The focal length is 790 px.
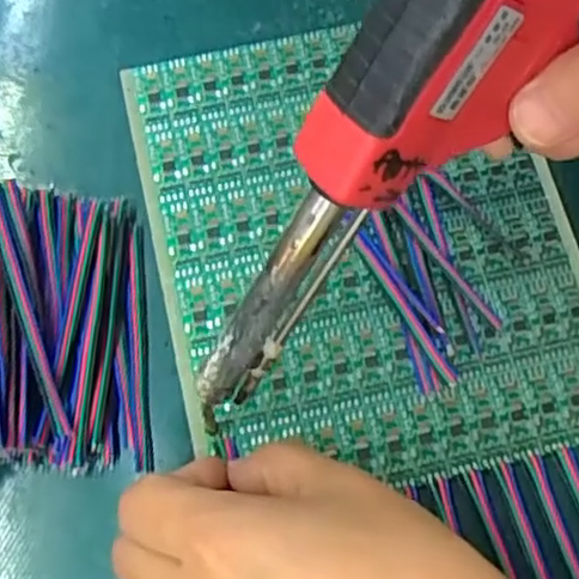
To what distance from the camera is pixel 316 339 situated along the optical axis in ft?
1.001

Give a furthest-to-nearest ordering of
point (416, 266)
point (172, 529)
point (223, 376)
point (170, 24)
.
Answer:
point (170, 24), point (416, 266), point (223, 376), point (172, 529)

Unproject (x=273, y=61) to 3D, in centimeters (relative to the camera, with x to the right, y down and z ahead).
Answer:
(-0.7, -9.8, 33.6)

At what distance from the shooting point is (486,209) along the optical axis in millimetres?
320

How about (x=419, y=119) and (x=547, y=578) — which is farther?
(x=547, y=578)

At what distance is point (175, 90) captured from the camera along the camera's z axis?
33.3 cm

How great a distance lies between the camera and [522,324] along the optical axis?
0.307 m

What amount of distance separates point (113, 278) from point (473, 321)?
0.141m

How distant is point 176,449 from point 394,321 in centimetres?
9.5

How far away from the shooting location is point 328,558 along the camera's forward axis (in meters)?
0.213

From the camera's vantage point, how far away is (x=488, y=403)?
0.298 m

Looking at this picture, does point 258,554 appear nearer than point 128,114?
Yes

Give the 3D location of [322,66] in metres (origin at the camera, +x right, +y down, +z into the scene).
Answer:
(0.014, -0.096, 0.337)

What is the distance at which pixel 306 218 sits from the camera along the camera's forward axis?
229 millimetres

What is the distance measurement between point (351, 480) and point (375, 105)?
0.116m

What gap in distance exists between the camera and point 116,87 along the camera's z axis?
0.335 metres

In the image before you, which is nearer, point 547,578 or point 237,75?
point 547,578

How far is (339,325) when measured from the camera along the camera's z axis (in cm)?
30.6

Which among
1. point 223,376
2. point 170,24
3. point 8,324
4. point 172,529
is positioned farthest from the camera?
point 170,24

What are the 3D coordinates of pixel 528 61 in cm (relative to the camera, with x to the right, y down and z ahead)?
(6.6, -6.3, 21.3)

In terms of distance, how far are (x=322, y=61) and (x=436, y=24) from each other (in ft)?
0.510

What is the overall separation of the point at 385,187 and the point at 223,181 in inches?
4.75
